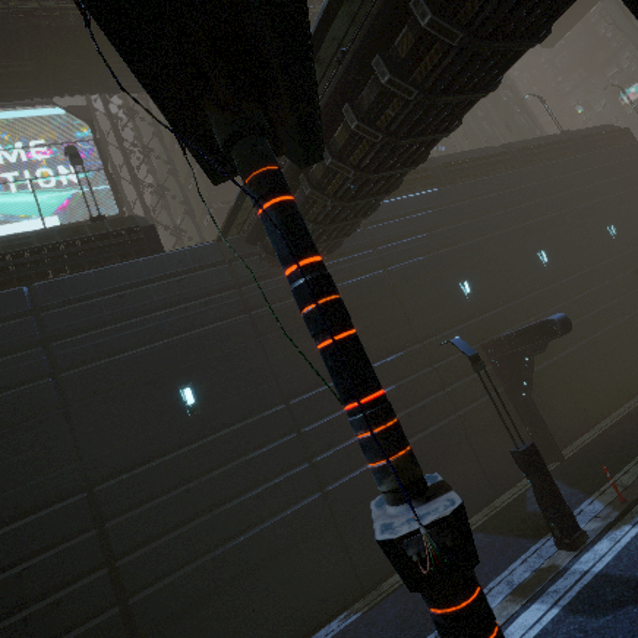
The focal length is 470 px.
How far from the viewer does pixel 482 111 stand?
4131 cm

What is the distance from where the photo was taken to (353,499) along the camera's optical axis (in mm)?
15102

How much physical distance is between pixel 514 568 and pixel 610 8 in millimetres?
57775

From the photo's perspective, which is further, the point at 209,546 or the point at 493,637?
the point at 209,546

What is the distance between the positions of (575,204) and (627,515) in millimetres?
17650

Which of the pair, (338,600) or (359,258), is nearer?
(338,600)

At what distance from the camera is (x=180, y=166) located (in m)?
31.3

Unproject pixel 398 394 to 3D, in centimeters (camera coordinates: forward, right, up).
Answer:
(1694, 276, -258)

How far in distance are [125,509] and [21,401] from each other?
3951 mm

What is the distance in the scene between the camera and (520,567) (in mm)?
12370

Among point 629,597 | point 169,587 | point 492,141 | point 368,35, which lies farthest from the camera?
point 492,141

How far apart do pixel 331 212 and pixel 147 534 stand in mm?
9911

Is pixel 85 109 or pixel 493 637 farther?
pixel 85 109

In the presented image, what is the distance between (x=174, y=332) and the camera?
568 inches

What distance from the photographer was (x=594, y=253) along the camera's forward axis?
967 inches

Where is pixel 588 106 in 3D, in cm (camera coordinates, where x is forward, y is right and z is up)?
(6989, 4045, 3228)

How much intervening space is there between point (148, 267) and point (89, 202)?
13.6 meters

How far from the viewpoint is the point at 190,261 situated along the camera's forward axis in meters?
15.3

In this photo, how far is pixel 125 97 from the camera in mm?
33573

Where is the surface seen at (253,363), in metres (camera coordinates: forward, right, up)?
(15.35, -2.16, -1.39)

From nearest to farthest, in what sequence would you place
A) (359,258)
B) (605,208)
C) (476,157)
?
(359,258), (476,157), (605,208)

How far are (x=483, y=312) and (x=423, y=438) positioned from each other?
21.8ft

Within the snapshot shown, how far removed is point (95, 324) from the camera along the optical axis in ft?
44.4
